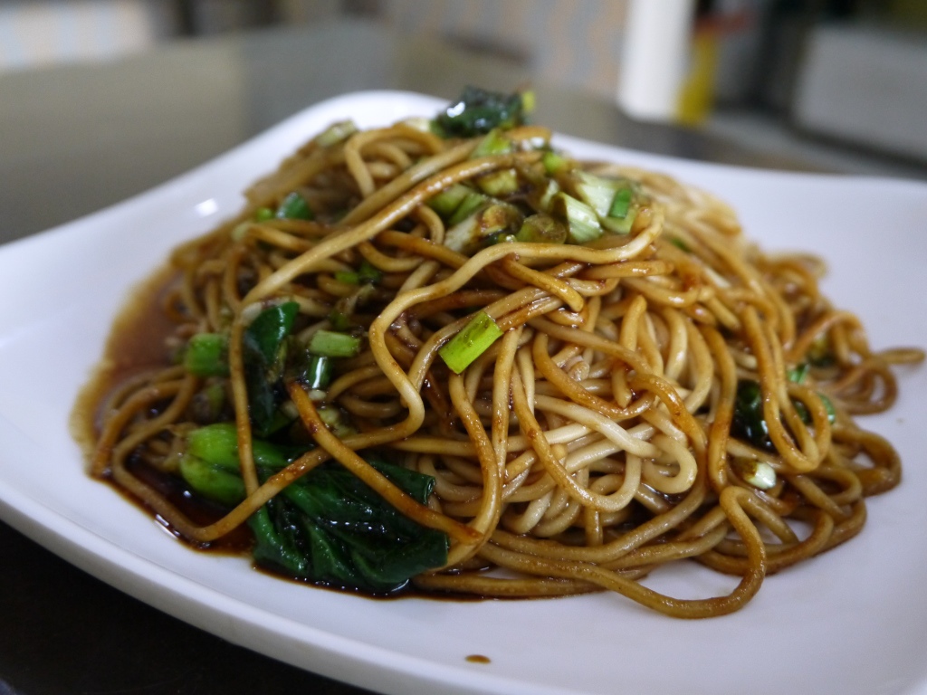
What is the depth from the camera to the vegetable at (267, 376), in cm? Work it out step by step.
Edges: (274, 304), (260, 435)
Real size parallel to the image plane ≈ 3.9 cm
Size in the image = sqrt((274 - 260)^2 + (435 - 304)^2) = 132 px
Focal length ≈ 960 px
Depth = focal length * real size / size in the image = 960 * 3.9 / 132 = 28.4 cm
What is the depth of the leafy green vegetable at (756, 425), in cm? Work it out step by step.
Edges: (735, 401), (835, 422)
Real size parallel to the image plane ≈ 2.9 cm
Size in the image = sqrt((835 - 735)^2 + (422 - 401)^2) = 102 px
Depth = focal length * real size / size in the image = 960 * 2.9 / 102 = 27.3 cm
